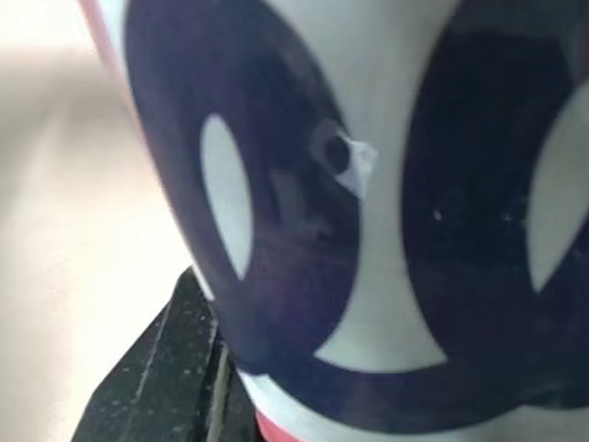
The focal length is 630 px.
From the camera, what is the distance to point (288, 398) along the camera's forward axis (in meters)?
0.058

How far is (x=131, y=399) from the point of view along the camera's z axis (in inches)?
2.50

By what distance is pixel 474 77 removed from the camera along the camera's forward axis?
4.3 cm

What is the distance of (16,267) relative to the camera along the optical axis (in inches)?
8.42

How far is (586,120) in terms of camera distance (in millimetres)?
44

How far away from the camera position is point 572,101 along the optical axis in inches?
1.70

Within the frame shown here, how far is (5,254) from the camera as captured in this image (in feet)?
0.719

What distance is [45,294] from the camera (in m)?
0.204

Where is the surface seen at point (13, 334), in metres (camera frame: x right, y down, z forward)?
(-0.083, 0.034, 0.194)

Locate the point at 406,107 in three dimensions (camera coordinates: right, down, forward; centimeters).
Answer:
(0.8, -0.8, 4.5)

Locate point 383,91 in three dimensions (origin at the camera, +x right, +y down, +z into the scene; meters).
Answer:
(0.007, -0.010, 0.045)

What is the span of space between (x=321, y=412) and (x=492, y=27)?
36 millimetres

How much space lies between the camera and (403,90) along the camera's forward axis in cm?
4.5

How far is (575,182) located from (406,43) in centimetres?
1.8
